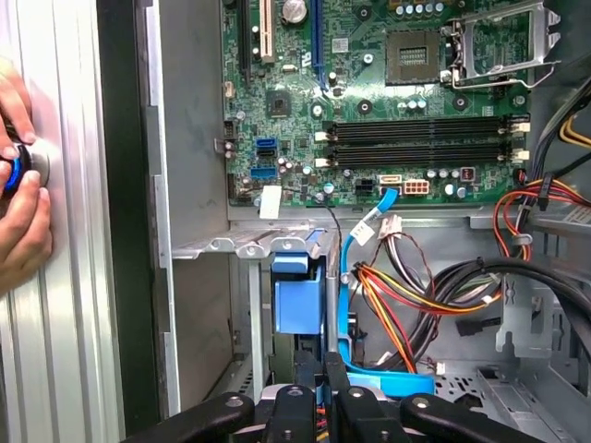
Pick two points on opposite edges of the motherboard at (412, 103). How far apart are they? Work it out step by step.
Actual size ≈ 24.5 cm
Opposite edges: (224, 103), (527, 103)
Size in pixels = 527 - 224 = 303 px
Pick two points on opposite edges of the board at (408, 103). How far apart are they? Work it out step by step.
Actual size ≈ 24.5 cm
Opposite edges: (224, 103), (527, 103)
Size in pixels = 527 - 224 = 303 px
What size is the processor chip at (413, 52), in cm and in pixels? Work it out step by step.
Actual size ≈ 4.1 cm
Opposite edges: (413, 31), (413, 83)
Size in pixels = 83 - 31 = 52 px
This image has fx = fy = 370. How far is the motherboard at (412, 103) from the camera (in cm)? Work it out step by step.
Distance = focal length * actual size / size in pixels = 370 * 24.5 / 303 = 29.9 cm
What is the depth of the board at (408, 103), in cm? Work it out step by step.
Distance = focal length * actual size / size in pixels = 370 * 24.5 / 303 = 29.9 cm
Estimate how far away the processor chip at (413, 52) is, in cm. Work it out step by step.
Distance = focal length * actual size / size in pixels = 370 * 4.1 / 52 = 29.2 cm
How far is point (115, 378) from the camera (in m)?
0.379
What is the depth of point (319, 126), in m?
0.307
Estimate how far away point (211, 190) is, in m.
0.295
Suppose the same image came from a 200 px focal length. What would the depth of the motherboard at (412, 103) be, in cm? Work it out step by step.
Distance = focal length * actual size / size in pixels = 200 * 24.5 / 303 = 16.2 cm
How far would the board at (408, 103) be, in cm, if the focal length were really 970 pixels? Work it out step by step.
Distance = focal length * actual size / size in pixels = 970 * 24.5 / 303 = 78.4 cm
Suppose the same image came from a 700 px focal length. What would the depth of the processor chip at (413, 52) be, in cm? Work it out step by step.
Distance = focal length * actual size / size in pixels = 700 * 4.1 / 52 = 55.2 cm
